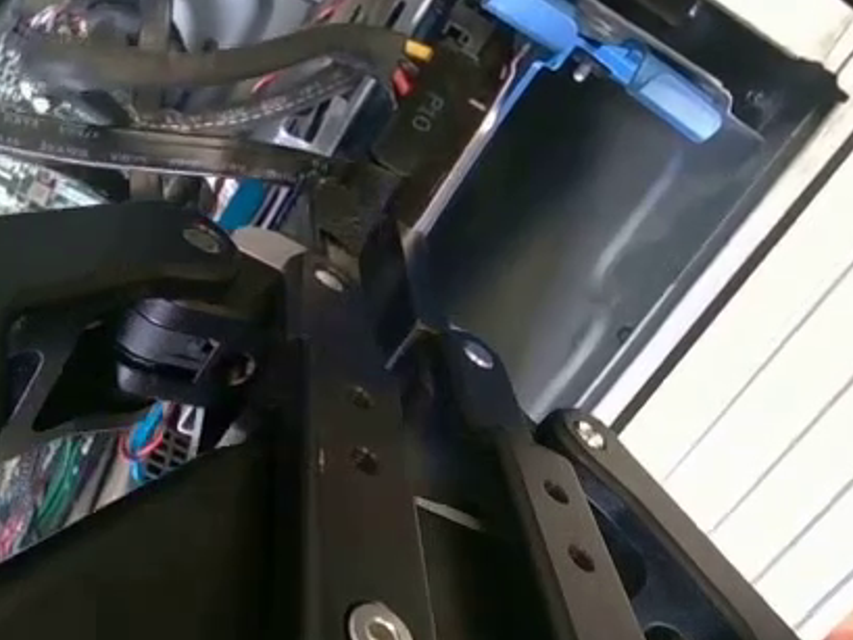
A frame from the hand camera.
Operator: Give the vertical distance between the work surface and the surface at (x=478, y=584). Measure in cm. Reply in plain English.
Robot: It's 23.3cm up.
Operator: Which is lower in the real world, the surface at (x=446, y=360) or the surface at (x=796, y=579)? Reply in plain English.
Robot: The surface at (x=796, y=579) is lower.
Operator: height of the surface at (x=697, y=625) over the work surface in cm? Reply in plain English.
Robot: It's 22.9cm up.
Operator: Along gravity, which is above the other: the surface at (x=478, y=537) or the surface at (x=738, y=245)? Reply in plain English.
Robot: The surface at (x=478, y=537) is higher.
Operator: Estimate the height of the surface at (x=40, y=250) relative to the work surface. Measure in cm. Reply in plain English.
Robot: It's 20.9cm up.
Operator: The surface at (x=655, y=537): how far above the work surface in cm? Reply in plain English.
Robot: Its height is 21.8cm.
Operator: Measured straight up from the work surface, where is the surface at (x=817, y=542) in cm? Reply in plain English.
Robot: Its height is 0.0cm.
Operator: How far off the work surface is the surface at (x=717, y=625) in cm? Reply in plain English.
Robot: It's 23.1cm up.
